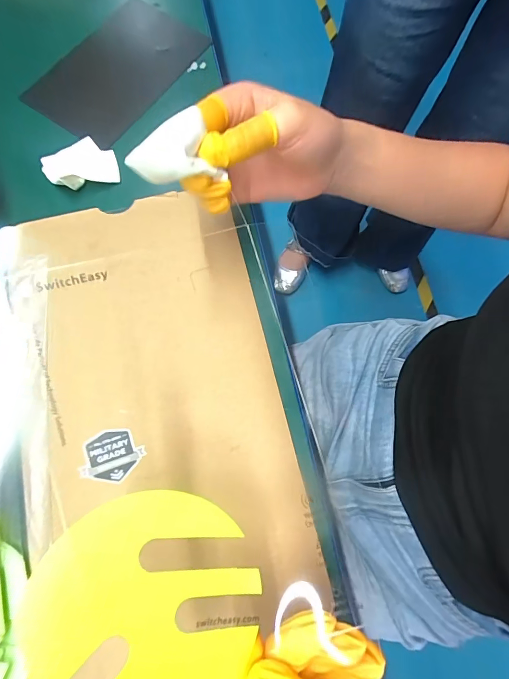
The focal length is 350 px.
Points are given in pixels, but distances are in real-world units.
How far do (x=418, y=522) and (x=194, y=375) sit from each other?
236 mm

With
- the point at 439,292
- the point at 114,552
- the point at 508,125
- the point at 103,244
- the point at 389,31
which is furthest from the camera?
the point at 439,292

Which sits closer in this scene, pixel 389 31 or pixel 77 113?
pixel 77 113

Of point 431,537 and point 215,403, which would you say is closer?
point 215,403

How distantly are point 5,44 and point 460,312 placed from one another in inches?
45.85

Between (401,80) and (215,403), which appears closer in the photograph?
(215,403)

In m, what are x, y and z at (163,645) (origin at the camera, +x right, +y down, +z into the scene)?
(-0.037, 0.125, 0.144)

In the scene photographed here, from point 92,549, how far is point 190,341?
15.3 cm

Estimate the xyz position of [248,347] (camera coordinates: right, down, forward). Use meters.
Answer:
(-0.005, 0.006, 0.271)

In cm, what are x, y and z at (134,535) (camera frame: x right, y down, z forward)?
(-5.2, 8.4, 15.1)

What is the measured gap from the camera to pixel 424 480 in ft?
0.99

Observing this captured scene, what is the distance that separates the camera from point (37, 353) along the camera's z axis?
269mm

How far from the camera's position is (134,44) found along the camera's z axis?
1.141 ft

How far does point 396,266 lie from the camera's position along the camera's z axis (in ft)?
3.39

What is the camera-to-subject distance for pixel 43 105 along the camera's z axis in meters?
0.35

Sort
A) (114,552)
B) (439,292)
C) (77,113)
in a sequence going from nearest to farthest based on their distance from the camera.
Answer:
(114,552), (77,113), (439,292)

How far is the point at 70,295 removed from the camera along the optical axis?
0.906 ft

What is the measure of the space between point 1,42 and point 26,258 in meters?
0.51

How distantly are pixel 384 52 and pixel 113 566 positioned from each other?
0.62 m

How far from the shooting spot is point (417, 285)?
3.481 ft

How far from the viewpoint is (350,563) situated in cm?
38.4

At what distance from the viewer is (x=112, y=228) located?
293 mm

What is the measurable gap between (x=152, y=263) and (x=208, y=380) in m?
0.11
